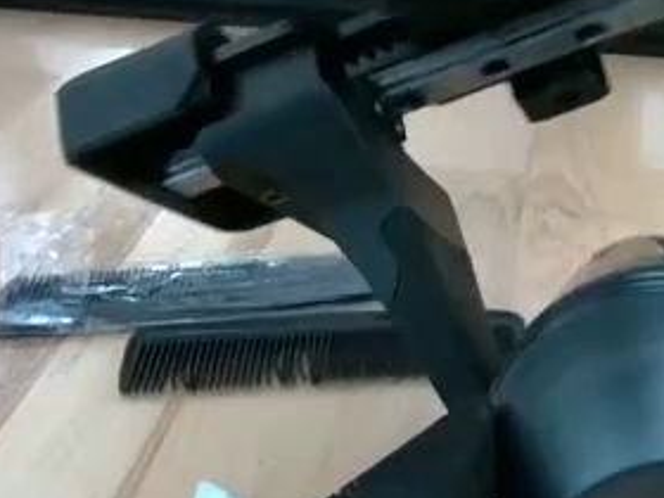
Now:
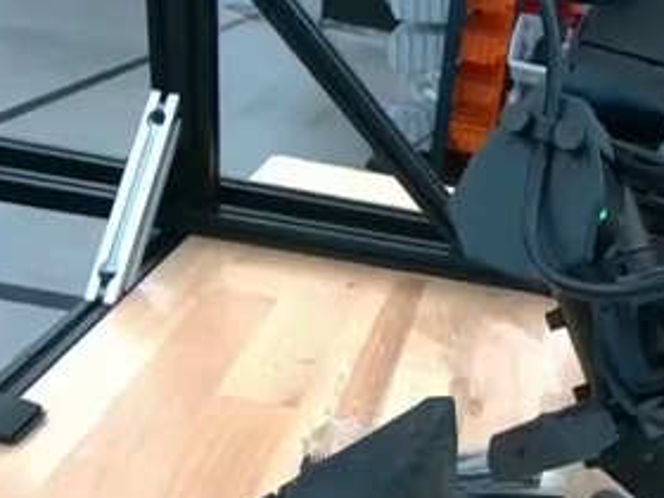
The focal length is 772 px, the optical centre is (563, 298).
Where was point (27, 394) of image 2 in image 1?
out of view
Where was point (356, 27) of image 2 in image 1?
out of view
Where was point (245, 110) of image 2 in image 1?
out of view
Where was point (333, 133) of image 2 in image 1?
out of view
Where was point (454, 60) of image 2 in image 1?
out of view
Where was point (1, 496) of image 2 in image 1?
out of view
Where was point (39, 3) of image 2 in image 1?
out of view
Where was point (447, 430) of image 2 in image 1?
on the gripper
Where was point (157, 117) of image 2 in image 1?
out of view
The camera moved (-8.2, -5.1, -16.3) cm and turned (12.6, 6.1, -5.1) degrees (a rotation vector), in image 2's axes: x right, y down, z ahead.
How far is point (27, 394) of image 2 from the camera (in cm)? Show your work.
Same point in image 1: out of view, so can't triangulate
Depth by eye ≈ 39.8 cm
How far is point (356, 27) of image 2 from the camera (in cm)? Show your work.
Same point in image 1: out of view, so can't triangulate
Depth by eye ≈ 373.9 cm
